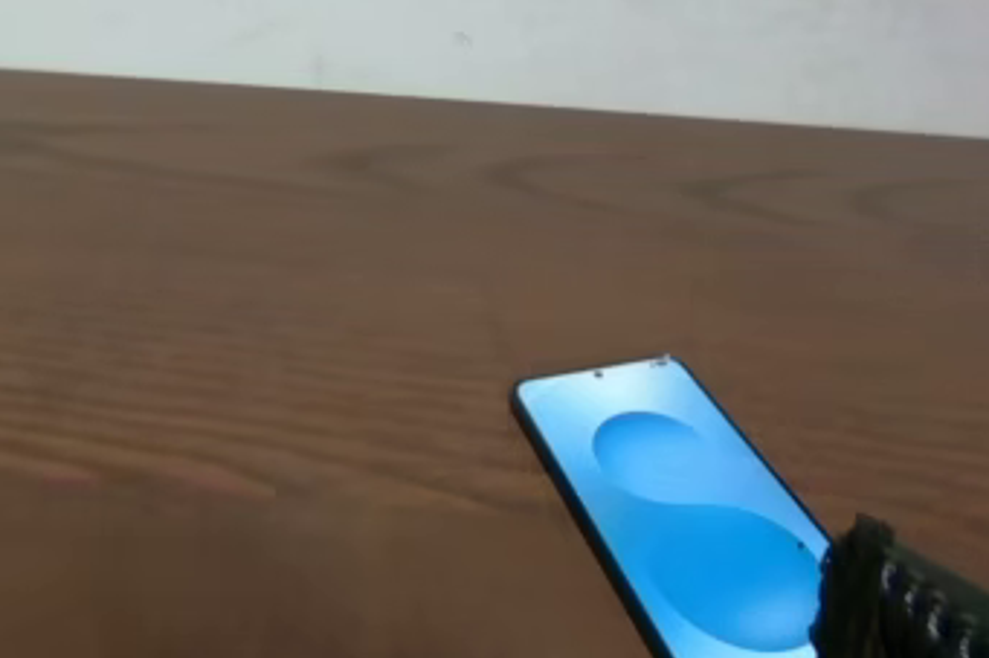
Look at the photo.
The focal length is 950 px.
**Question:** Straight-line distance, gripper fingertips to the phone? Round it.
**Answer:** around 24cm

